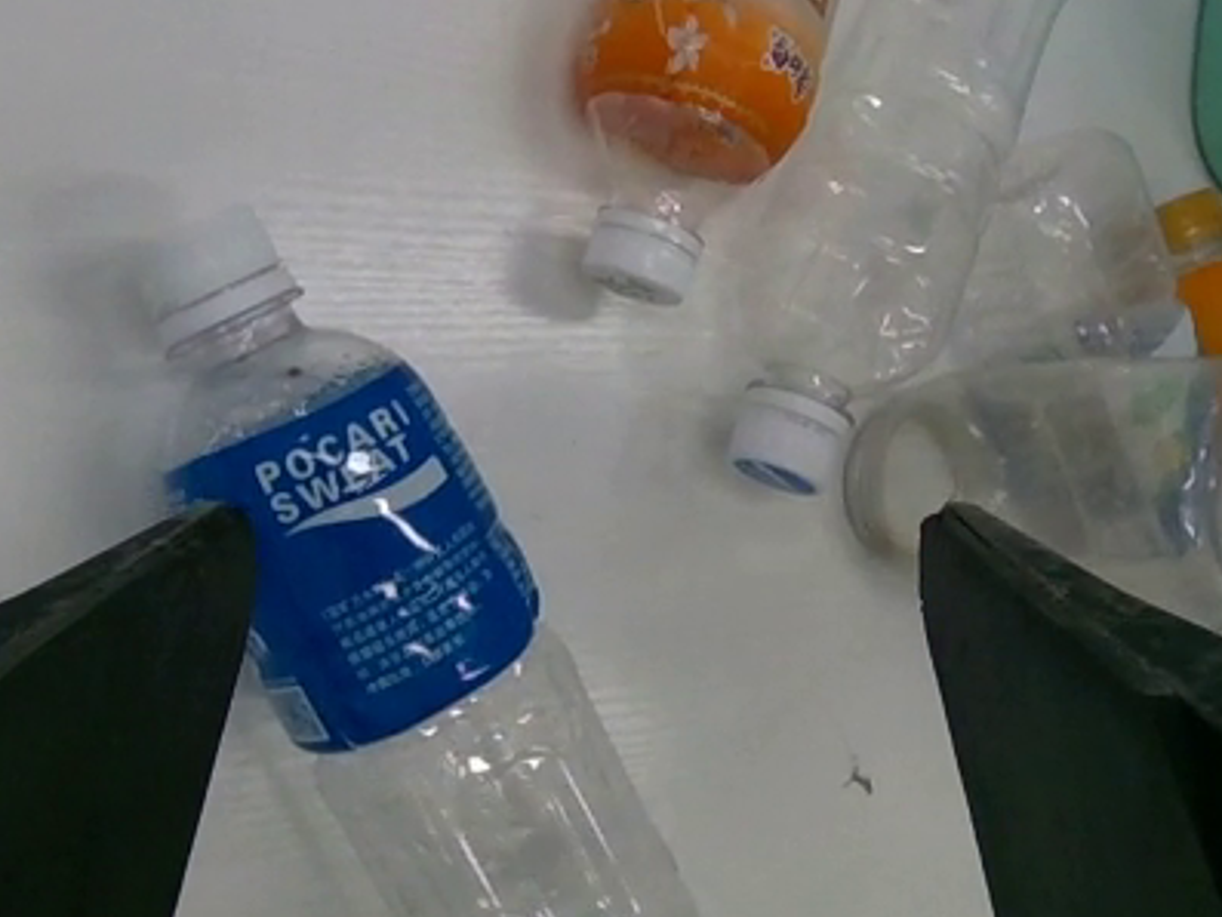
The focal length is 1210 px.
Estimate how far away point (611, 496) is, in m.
0.351
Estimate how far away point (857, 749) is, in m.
0.401
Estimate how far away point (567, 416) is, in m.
0.344
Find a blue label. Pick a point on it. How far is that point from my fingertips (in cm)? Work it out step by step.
Where the fingertips would meet: pixel (586, 515), depth: about 14.9 cm
Blue label: pixel (395, 589), depth: about 24.7 cm
Ahead = object depth - fingertip depth = 24.7 - 14.9 = 9.8 cm
Right of the fingertips: about -4.3 cm
Down from the fingertips: about 2.6 cm
Distance = sqrt(ahead^2 + right^2 + down^2) = sqrt(9.8^2 + (-4.3)^2 + 2.6^2) = 11.0 cm
